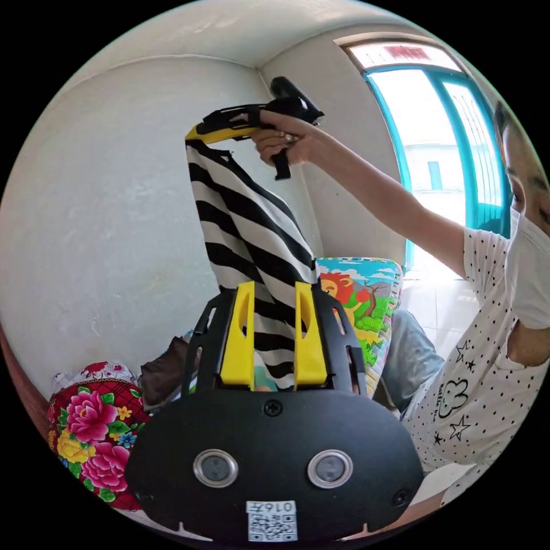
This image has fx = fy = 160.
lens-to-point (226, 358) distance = 2.7 inches
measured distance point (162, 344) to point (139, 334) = 7.9 inches
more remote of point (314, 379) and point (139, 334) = point (139, 334)
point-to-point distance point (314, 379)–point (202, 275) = 51.9 inches
